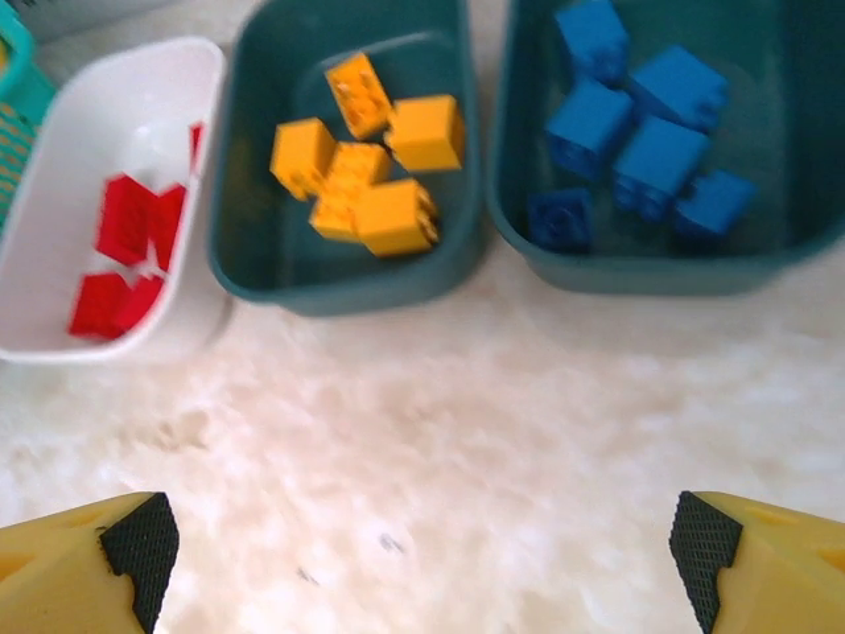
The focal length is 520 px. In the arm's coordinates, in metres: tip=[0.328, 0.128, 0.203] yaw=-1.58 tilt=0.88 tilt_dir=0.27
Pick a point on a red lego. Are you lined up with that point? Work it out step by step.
Red lego: at (103, 291)
Going straight down, the gripper lands at: (544, 526)
Error right in the picture ≈ -0.297 m
Error up in the picture ≈ 0.161 m
Picture right, in the arm's axes = (cos(yaw), sin(yaw)) = (cos(-1.58), sin(-1.58)) = (-0.009, -1.000)
Picture up, in the arm's axes = (-sin(yaw), cos(yaw)) = (1.000, -0.009)
Move = error right × picture right + error up × picture up = -0.297 × (-0.009, -1.000) + 0.161 × (1.000, -0.009) = (0.164, 0.296) m
New position = tip + move = (0.328, 0.128) + (0.164, 0.296) = (0.492, 0.424) m
Distance to move = √(0.164² + 0.296²) = 0.338 m
Lined up (within 0.02 m)? 0.338 ≥ 0.02, so no
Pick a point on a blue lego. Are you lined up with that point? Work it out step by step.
Blue lego: at (676, 89)
Going straight down, the gripper lands at: (544, 526)
Error right in the picture ≈ 0.096 m
Error up in the picture ≈ 0.219 m
Picture right, in the arm's axes = (cos(yaw), sin(yaw)) = (cos(-1.58), sin(-1.58)) = (-0.009, -1.000)
Picture up, in the arm's axes = (-sin(yaw), cos(yaw)) = (1.000, -0.009)
Move = error right × picture right + error up × picture up = 0.096 × (-0.009, -1.000) + 0.219 × (1.000, -0.009) = (0.218, -0.098) m
New position = tip + move = (0.328, 0.128) + (0.218, -0.098) = (0.546, 0.030) m
Distance to move = √(0.218² + (-0.098)²) = 0.239 m
Lined up (within 0.02 m)? 0.239 ≥ 0.02, so no
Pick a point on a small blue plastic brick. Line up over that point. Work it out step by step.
Small blue plastic brick: at (662, 157)
Going straight down, the gripper lands at: (544, 526)
Error right in the picture ≈ 0.081 m
Error up in the picture ≈ 0.178 m
Picture right, in the arm's axes = (cos(yaw), sin(yaw)) = (cos(-1.58), sin(-1.58)) = (-0.009, -1.000)
Picture up, in the arm's axes = (-sin(yaw), cos(yaw)) = (1.000, -0.009)
Move = error right × picture right + error up × picture up = 0.081 × (-0.009, -1.000) + 0.178 × (1.000, -0.009) = (0.177, -0.083) m
New position = tip + move = (0.328, 0.128) + (0.177, -0.083) = (0.505, 0.045) m
Distance to move = √(0.177² + (-0.083)²) = 0.195 m
Lined up to begin with (within 0.02 m)? 0.195 ≥ 0.02, so no
